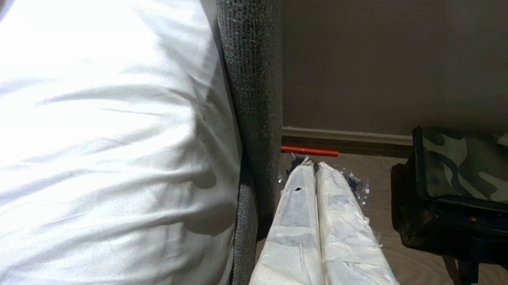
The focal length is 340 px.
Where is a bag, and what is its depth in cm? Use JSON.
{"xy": [488, 201], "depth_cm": 65.2}
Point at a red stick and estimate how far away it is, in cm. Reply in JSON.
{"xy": [301, 149], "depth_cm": 90.6}
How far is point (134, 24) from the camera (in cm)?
27.6
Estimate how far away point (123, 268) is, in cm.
20.7
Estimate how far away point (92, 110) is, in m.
0.242
